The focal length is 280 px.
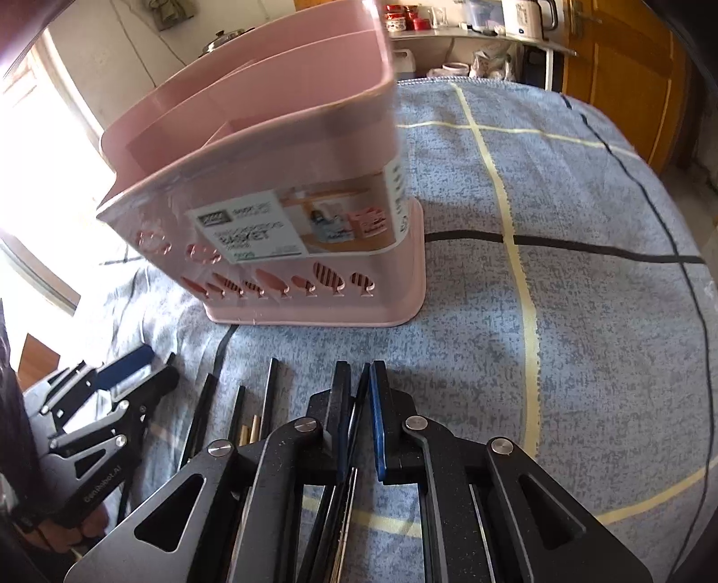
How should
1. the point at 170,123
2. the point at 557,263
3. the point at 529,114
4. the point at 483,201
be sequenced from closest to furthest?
the point at 170,123
the point at 557,263
the point at 483,201
the point at 529,114

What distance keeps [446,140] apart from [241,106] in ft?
0.611

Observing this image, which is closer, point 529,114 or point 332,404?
point 332,404

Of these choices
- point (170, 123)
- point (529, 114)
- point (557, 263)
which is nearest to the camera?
point (170, 123)

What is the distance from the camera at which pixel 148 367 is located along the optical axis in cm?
16.4

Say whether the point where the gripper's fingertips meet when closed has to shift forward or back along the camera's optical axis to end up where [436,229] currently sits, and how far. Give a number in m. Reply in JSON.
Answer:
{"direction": "forward", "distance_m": 0.030}

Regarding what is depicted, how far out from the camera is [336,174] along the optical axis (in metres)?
0.067

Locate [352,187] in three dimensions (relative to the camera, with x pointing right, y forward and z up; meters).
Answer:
(-0.001, 0.072, 0.031)

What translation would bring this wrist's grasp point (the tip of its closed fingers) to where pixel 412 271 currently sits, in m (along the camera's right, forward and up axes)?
(0.026, 0.002, 0.051)

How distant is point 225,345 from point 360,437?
98 millimetres

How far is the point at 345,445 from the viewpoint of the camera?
76 millimetres

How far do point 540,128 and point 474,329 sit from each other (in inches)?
9.62

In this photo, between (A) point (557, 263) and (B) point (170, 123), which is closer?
(B) point (170, 123)

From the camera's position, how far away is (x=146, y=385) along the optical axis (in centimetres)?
13.4

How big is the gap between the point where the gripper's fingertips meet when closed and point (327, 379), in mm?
16

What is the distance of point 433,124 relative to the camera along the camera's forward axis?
0.224 meters

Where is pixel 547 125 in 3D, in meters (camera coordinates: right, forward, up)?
(0.204, 0.197, 0.188)

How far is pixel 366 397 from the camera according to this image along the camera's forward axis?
12.3 cm

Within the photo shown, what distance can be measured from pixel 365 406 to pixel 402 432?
4.6 centimetres

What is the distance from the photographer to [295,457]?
0.217 feet

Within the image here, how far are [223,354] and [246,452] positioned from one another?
9.6cm

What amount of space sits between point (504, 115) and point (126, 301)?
1.459ft

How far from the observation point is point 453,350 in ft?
0.401

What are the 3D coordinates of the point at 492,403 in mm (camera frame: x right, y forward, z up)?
(59, 105, -45)

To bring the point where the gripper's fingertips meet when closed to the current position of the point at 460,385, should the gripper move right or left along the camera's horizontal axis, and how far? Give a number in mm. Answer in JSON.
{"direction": "right", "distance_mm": 45}

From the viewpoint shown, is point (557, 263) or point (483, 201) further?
point (483, 201)

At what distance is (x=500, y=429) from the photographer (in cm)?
9.8
